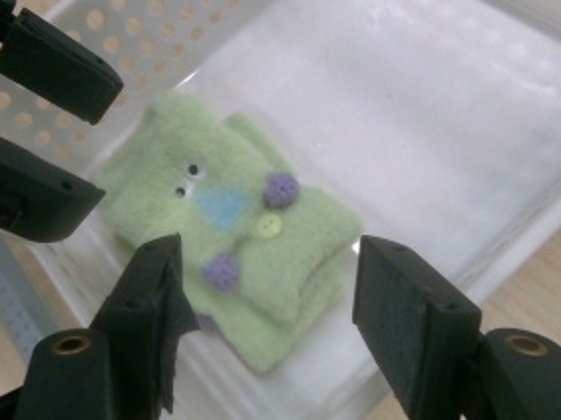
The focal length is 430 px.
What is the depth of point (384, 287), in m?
0.089
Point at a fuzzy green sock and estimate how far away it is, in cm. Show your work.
Position in the image: (197, 180)
Endpoints: (136, 131), (324, 312)
Apparent size = √((324 − 136)² + (312 − 131)²) = 261 px
Physical size ≈ 11.6 cm
Depth = focal length × physical size ÷ apparent size = 430 × 11.6 ÷ 261 = 19.1 cm
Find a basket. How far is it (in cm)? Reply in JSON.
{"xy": [458, 110], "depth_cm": 22.4}
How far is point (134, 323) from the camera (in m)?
0.069
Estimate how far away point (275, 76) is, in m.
0.258
